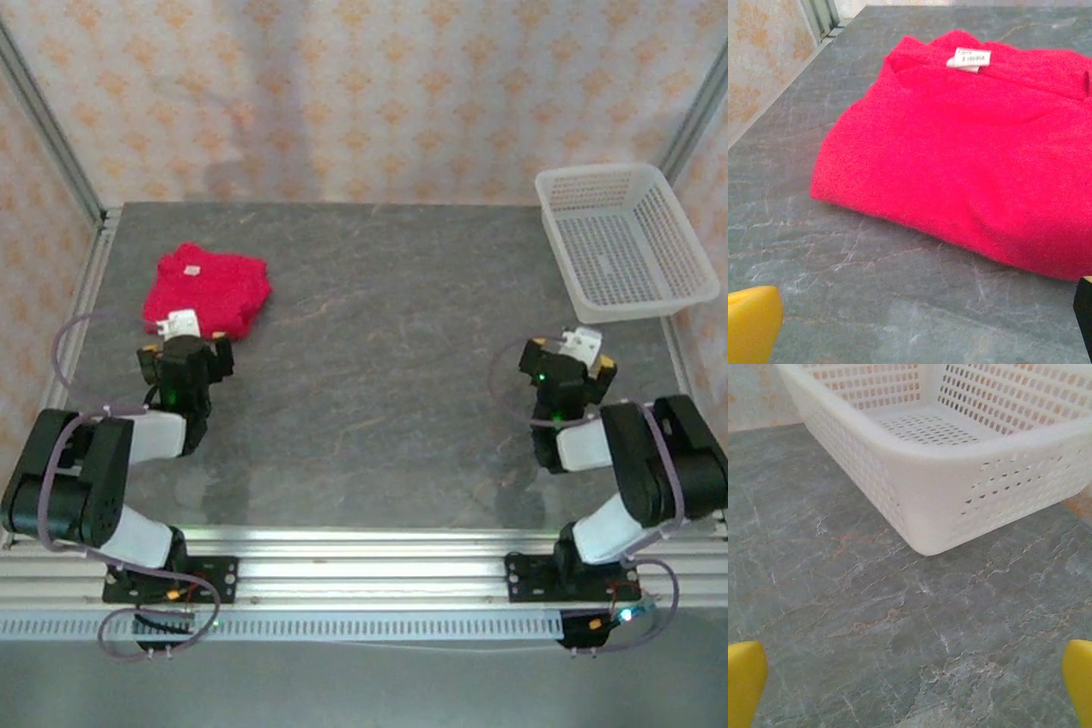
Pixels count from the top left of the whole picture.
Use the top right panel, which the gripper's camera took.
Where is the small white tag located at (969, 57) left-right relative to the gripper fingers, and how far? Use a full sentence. Centering the tool tip on the small white tag located at (969, 57) calls for a sideways translation of 2.8 centimetres right.
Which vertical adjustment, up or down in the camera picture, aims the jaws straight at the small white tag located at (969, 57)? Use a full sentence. In this camera frame, the fingers aim at the small white tag located at (969, 57) once they move up.
